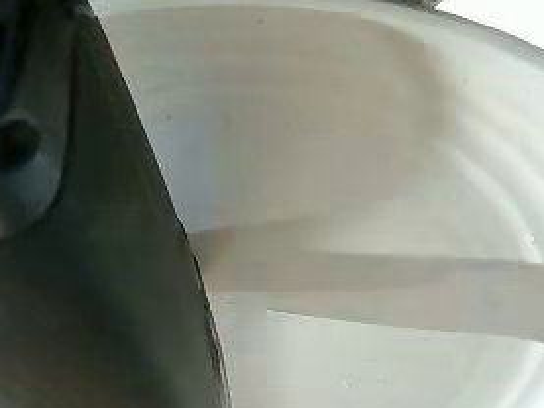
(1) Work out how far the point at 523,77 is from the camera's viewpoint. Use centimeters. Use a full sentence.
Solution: The point at 523,77 has a depth from the camera of 8.6 cm.
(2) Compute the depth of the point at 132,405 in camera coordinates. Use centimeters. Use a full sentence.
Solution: The point at 132,405 sits 7.3 cm from the camera.
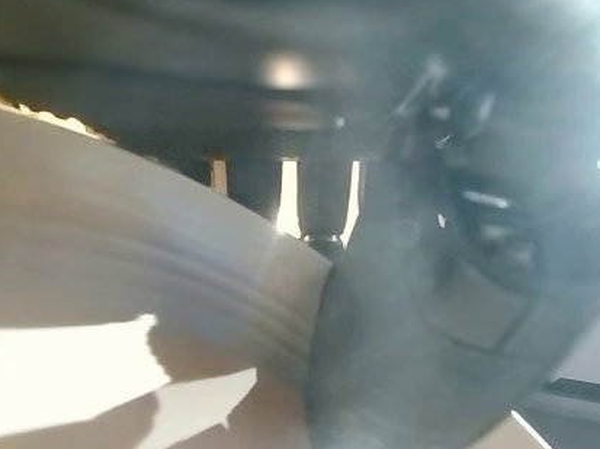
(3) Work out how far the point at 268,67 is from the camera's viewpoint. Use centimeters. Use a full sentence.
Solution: The point at 268,67 has a depth from the camera of 6.6 cm.
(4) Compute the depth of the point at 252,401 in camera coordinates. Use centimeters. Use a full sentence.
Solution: The point at 252,401 sits 9.6 cm from the camera.
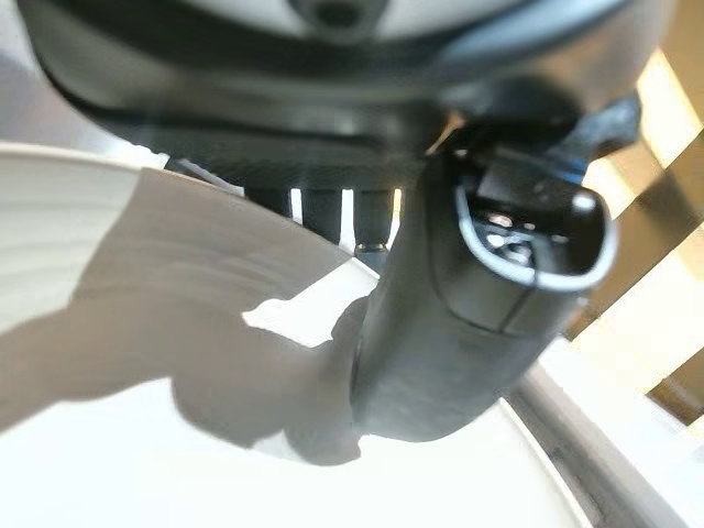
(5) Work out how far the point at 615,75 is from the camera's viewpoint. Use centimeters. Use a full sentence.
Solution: The point at 615,75 has a depth from the camera of 4.6 cm.
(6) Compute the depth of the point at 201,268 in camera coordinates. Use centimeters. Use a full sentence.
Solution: The point at 201,268 sits 10.3 cm from the camera.
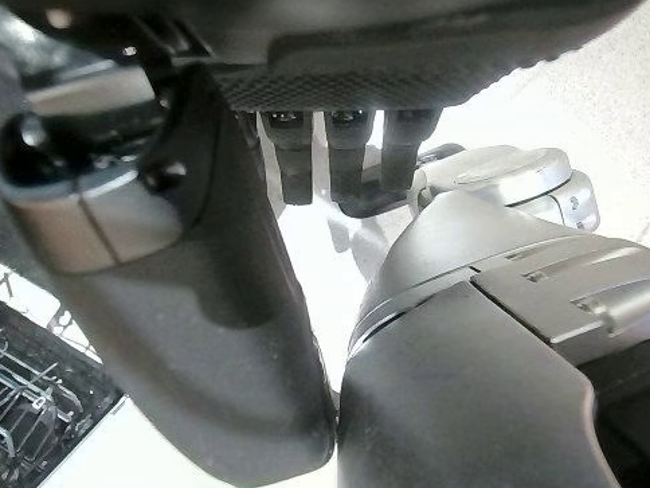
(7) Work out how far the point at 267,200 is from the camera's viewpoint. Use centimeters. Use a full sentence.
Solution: The point at 267,200 has a depth from the camera of 6.1 cm.
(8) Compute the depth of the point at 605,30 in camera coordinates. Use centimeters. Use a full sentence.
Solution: The point at 605,30 sits 6.1 cm from the camera.
